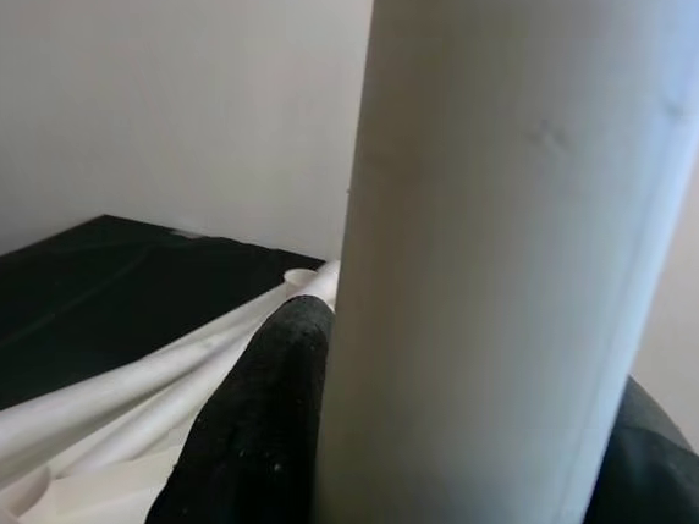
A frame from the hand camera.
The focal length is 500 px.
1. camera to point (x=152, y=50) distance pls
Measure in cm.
78.5 centimeters
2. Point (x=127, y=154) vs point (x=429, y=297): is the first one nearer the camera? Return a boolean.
false
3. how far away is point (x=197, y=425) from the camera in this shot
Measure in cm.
6.6 centimeters
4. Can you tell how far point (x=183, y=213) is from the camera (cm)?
85.7 centimeters
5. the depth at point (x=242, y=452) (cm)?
6.1 centimeters
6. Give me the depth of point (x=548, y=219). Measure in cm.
5.6 centimeters
